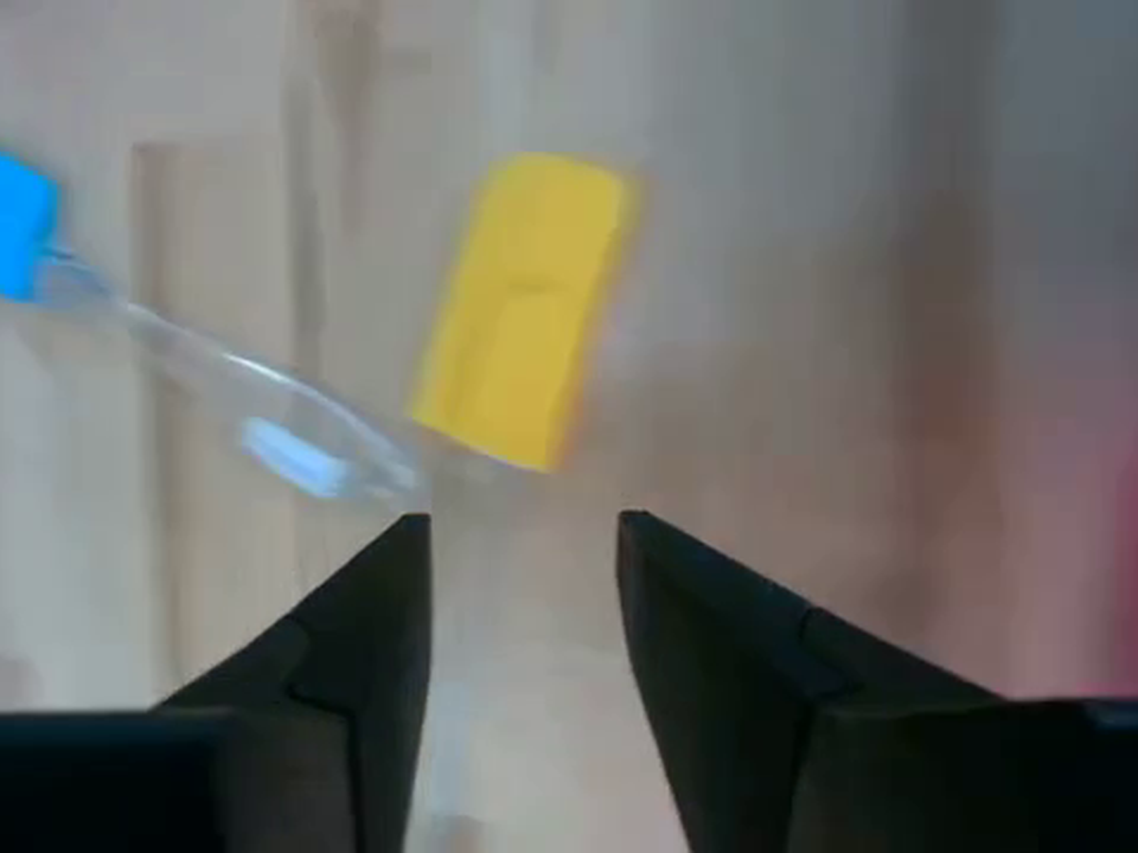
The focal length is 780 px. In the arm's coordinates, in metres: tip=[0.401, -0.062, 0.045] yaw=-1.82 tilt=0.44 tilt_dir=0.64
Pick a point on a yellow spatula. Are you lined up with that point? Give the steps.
Yellow spatula: at (525, 309)
Going straight down, the gripper lands at: (604, 494)
Offset right in the picture ≈ -0.014 m
Offset up in the picture ≈ 0.037 m
Picture right, in the arm's axes = (cos(yaw), sin(yaw)) = (cos(-1.82), sin(-1.82)) = (-0.247, -0.969)
Picture up, in the arm's axes = (-sin(yaw), cos(yaw)) = (0.969, -0.247)
Move = offset right × picture right + offset up × picture up = -0.014 × (-0.247, -0.969) + 0.037 × (0.969, -0.247) = (0.039, 0.004) m
Target = tip + move = (0.401, -0.062) + (0.039, 0.004) = (0.440, -0.058) m
Distance to move = √(0.039² + 0.004²) = 0.039 m
Lined up (within 0.02 m)? 0.039 ≥ 0.02, so no
